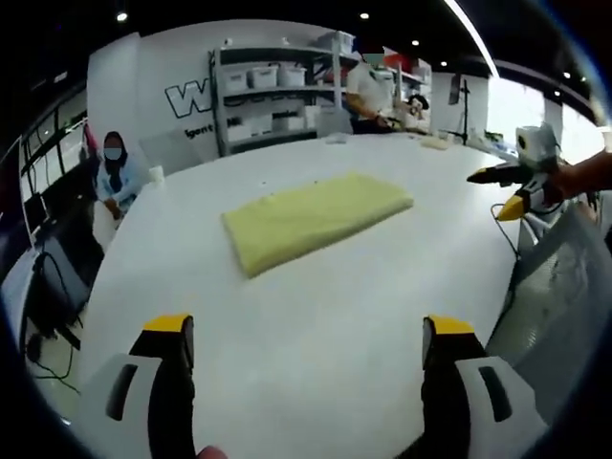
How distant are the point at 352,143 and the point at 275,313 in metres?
1.032

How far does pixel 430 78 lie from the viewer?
10.853ft

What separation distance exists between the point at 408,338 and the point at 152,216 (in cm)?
62.2

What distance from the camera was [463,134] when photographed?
1523mm

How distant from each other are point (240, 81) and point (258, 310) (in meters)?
2.286

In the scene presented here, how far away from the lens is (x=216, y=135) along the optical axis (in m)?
2.220

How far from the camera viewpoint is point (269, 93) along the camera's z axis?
7.104 ft

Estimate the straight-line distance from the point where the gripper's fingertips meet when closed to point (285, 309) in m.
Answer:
0.097

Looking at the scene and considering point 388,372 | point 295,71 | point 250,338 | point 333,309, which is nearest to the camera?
point 388,372

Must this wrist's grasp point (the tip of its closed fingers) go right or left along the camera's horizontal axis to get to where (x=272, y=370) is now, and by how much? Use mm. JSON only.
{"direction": "left", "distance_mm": 32}

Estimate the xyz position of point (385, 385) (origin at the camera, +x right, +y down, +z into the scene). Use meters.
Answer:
(0.066, 0.137, 0.128)

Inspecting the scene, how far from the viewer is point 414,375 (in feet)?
0.428

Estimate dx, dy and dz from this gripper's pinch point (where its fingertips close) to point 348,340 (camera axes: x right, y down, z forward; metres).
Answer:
(0.040, 0.058, 0.049)

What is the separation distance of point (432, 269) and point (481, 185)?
547mm

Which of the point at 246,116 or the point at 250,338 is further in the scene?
the point at 246,116

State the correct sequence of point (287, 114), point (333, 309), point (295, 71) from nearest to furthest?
1. point (333, 309)
2. point (295, 71)
3. point (287, 114)

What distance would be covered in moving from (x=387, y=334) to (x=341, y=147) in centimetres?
92.1

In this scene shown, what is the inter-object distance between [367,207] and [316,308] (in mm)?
222

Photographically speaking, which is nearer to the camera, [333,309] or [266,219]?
[333,309]

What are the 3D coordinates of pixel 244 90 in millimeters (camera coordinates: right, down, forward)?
(-669, -1417, 1644)

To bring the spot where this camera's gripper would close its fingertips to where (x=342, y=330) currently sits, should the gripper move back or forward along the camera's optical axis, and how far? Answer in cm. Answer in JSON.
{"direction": "forward", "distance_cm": 6.0}

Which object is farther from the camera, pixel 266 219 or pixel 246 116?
pixel 246 116

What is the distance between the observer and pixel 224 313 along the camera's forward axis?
0.206 meters

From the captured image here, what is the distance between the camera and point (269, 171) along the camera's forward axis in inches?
25.56

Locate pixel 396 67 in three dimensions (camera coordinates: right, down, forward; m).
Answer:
(1.558, -2.908, 2.534)

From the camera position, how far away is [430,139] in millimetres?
1359

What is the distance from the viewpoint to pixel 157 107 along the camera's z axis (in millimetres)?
1592
